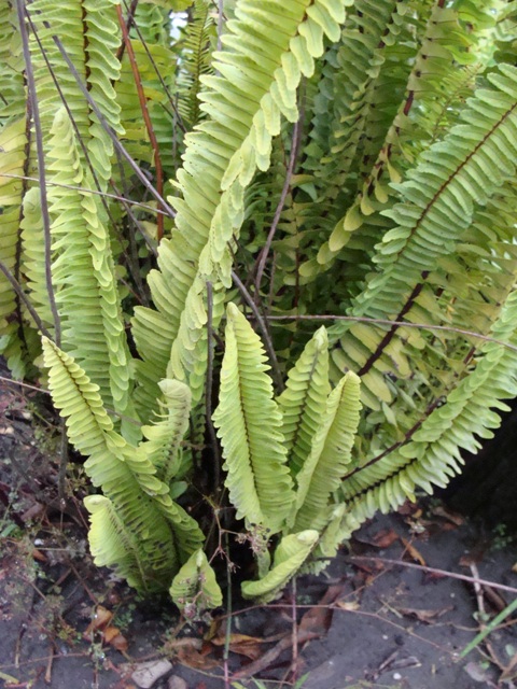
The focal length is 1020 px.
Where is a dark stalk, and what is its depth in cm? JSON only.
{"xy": [211, 388], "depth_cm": 103.8}
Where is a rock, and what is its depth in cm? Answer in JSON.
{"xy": [150, 672], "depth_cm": 108.7}
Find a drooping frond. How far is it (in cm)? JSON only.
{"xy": [86, 272], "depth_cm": 94.1}
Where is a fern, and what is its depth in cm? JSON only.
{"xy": [121, 484], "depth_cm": 98.1}
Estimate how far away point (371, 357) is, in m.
1.078
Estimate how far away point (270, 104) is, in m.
0.795
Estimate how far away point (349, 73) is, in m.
0.993
